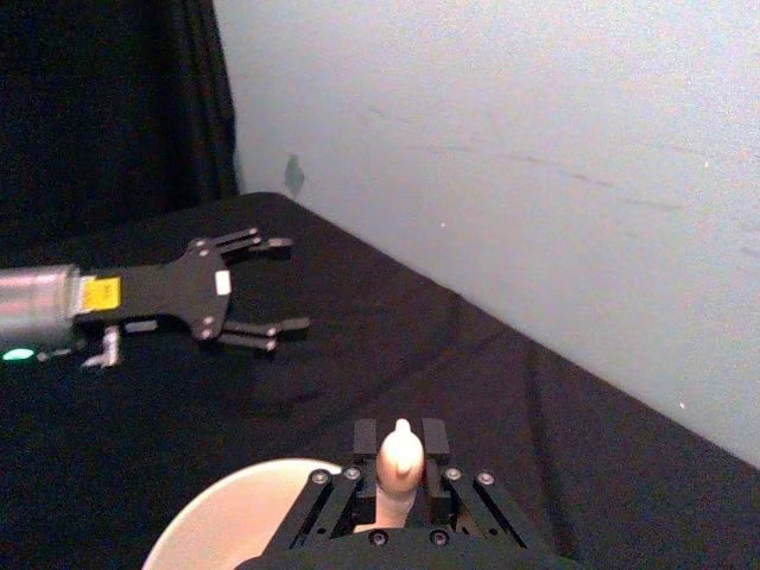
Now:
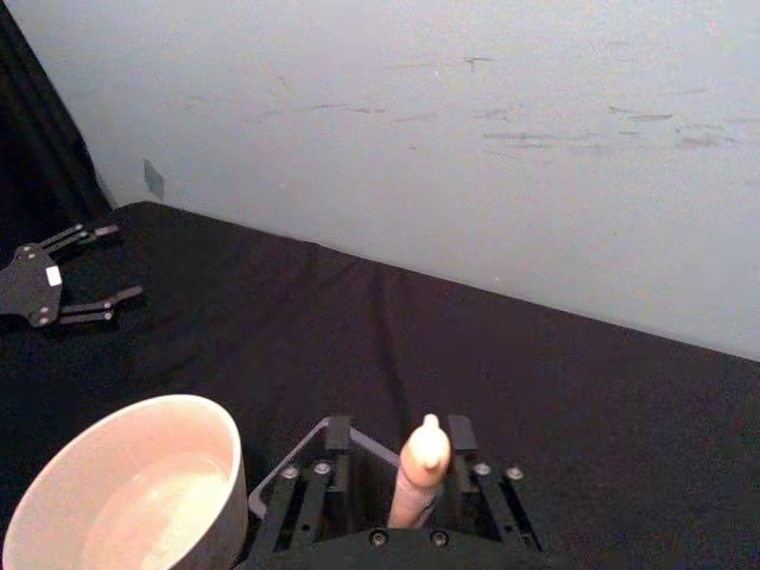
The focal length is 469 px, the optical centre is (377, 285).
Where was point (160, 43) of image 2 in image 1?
[357, 47]
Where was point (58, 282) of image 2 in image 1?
[227, 291]
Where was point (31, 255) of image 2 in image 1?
[203, 252]
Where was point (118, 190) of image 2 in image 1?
[252, 174]
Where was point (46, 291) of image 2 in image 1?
[213, 299]
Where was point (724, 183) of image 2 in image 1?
out of view
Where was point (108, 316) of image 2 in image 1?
[271, 346]
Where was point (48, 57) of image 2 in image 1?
[229, 33]
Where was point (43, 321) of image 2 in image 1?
[205, 333]
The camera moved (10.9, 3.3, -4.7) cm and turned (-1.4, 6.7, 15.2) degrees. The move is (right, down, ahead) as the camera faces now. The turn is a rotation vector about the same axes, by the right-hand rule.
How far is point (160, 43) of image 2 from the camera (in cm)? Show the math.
In image 1: (357, 47)
Lens distortion: small
Without the rotation = (357, 47) rotated by (1.4, -6.7, -15.2) degrees = (236, 49)
Disparity in x = 236 − 160 = 76 px
Pixels from centre = 236 − 377 = -141 px
Depth = (focal length × move right − pixels from centre × move ahead) / disparity = (469 × 10.9 − (-141) × (-4.7)) / 76 = (5112.1 − 662.7) / 76 = 4449.4 / 76 = 58.5 cm
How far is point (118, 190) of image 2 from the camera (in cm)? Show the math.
In image 1: (252, 174)
Lens distortion: small
Without the rotation = (252, 174) rotated by (1.4, -6.7, -15.2) degrees = (163, 203)
Disparity in x = 163 − 118 = 45 px
Pixels from centre = 163 − 377 = -214 px
Depth = (focal length × move right − pixels from centre × move ahead) / disparity = (469 × 10.9 − (-214) × (-4.7)) / 45 = (5112.1 − 1005.8) / 45 = 4106.3 / 45 = 91.3 cm
